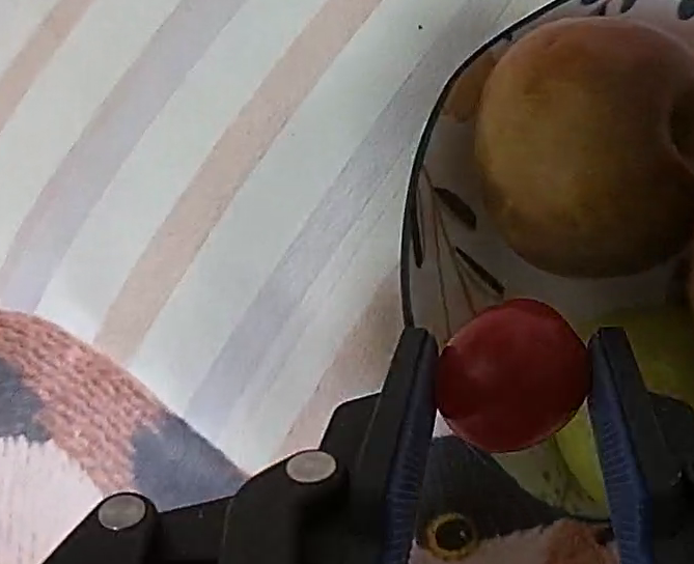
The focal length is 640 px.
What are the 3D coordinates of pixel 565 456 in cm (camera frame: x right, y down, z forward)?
(5.3, 4.5, 15.0)

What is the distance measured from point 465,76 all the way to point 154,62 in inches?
3.83

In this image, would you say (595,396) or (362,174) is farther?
(362,174)

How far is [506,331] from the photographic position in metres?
0.113

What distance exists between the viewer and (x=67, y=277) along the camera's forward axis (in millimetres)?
183

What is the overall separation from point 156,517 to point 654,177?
110mm

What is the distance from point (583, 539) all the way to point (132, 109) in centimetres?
19.4

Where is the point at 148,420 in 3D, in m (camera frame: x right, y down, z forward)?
(-0.061, 0.042, 0.184)

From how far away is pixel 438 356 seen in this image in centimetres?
12.1

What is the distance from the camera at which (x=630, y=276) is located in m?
0.142

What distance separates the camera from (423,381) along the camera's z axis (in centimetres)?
11.0

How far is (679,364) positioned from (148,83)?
0.547 ft

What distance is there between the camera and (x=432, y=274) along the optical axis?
0.159 metres

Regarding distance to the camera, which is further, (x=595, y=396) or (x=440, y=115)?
(x=440, y=115)

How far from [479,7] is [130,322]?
0.146 meters

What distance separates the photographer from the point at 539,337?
111 millimetres

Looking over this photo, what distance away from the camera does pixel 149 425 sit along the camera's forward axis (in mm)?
184

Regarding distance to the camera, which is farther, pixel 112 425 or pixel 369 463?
pixel 112 425

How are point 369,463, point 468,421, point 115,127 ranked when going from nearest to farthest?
point 369,463 → point 468,421 → point 115,127

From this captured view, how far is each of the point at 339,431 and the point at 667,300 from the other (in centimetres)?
9.1

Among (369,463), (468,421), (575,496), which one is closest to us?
(369,463)

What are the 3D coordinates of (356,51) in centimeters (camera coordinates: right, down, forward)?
(0.1, -6.9, 18.4)

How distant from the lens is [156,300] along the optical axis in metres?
0.184
